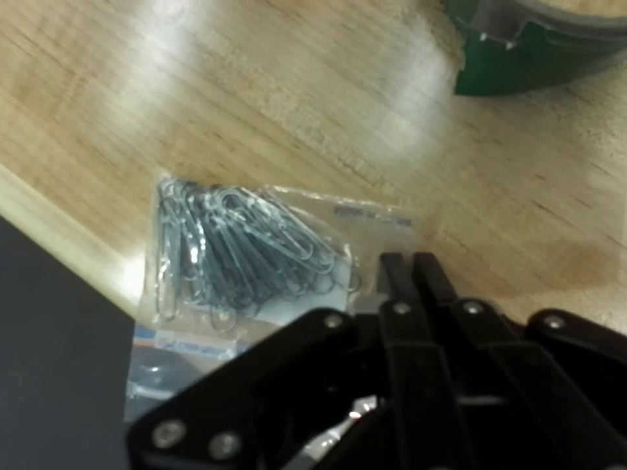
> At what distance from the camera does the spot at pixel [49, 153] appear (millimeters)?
207 millimeters
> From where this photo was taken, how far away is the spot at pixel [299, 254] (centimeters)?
18.0 centimeters
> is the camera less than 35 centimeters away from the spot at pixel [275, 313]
Yes
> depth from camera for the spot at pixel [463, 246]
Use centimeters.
17.2 centimeters
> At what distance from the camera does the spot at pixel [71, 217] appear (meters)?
0.209 meters
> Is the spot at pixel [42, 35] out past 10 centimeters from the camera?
Yes
